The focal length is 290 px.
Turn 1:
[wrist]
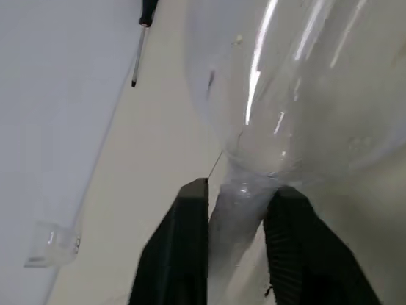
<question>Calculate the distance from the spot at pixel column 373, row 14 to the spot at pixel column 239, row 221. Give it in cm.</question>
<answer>~13.4cm</answer>
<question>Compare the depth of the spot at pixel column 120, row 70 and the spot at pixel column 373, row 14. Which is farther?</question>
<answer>The spot at pixel column 120, row 70 is further.</answer>
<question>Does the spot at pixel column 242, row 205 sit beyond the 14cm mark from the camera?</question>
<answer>No</answer>
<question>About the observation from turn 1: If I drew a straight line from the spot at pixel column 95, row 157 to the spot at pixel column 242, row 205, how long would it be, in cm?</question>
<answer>Best guess: 49.6cm.</answer>
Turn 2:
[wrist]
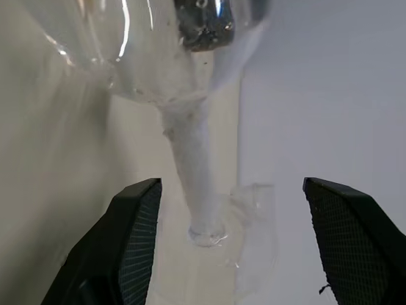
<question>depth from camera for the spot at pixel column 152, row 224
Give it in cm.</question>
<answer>8.4cm from the camera.</answer>
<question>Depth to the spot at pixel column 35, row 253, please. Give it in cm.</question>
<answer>Roughly 8.6cm from the viewpoint.</answer>
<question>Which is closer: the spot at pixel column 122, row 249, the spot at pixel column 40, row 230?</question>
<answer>The spot at pixel column 122, row 249 is the nearer one.</answer>
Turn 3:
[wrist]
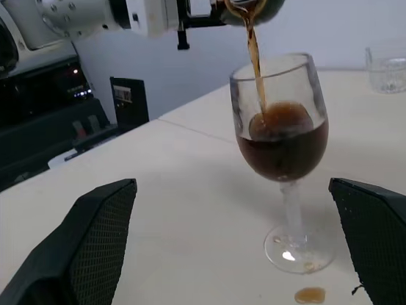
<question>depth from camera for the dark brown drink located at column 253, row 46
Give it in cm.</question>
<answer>Around 21.6cm.</answer>
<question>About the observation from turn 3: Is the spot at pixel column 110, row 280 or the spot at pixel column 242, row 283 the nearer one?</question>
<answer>The spot at pixel column 110, row 280 is the nearer one.</answer>
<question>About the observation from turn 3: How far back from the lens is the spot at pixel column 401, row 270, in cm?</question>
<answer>Roughly 6.6cm.</answer>
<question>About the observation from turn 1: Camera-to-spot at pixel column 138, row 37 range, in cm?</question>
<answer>Roughly 47.3cm.</answer>
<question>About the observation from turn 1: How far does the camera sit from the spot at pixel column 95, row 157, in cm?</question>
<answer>It's roughly 53.3cm from the lens.</answer>
